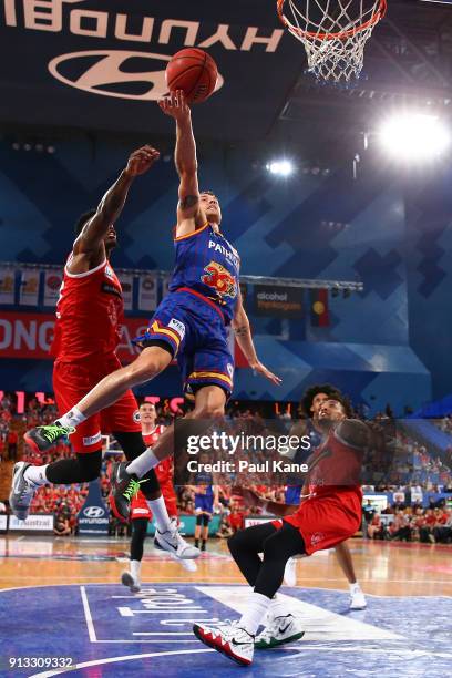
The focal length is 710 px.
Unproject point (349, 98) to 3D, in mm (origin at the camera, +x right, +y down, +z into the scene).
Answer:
(3681, -7181, 21219)

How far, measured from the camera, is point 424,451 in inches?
876

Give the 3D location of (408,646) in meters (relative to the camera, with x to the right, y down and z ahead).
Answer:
(1.27, 2.14, 4.96)

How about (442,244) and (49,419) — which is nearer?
(49,419)

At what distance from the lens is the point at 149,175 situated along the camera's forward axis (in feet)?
82.2

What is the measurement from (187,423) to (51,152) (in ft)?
71.3

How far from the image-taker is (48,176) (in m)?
24.5

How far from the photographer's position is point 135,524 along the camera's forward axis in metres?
7.87

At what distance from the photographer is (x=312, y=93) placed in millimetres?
21047

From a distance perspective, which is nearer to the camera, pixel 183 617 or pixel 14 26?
pixel 183 617

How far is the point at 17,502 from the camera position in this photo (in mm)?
5098

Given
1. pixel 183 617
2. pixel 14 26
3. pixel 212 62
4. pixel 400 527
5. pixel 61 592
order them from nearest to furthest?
pixel 212 62
pixel 183 617
pixel 61 592
pixel 14 26
pixel 400 527

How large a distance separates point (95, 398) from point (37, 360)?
64.0 ft

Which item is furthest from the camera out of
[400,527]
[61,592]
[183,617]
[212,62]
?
[400,527]

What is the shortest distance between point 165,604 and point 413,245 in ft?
73.8

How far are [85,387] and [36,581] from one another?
14.3 ft

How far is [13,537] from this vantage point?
16.9m

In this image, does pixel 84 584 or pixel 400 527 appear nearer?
pixel 84 584

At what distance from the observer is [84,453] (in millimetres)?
5277

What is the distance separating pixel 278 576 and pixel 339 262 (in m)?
22.1

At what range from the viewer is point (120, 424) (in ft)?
17.7

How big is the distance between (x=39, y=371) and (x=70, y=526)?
6746mm

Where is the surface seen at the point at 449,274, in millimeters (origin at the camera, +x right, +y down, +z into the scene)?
(8446, -2452, 26938)
